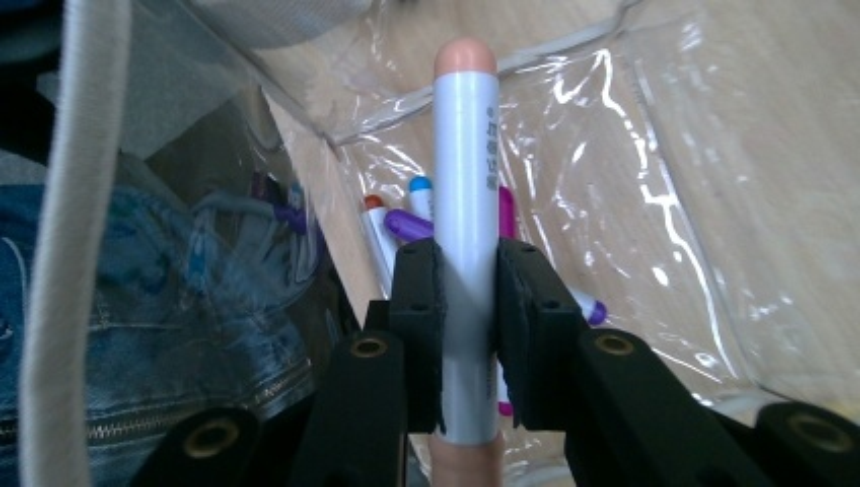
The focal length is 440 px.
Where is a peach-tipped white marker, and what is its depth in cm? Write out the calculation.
Pixel: (467, 80)
Edges: (466, 39), (466, 445)
Size in the image = 445 - 39 = 406 px
True size: about 9.6 cm
Distance = focal length * true size / size in the image = 440 * 9.6 / 406 = 10.4 cm
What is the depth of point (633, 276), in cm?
26.8
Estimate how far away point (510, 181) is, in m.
0.278
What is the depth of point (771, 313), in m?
0.260
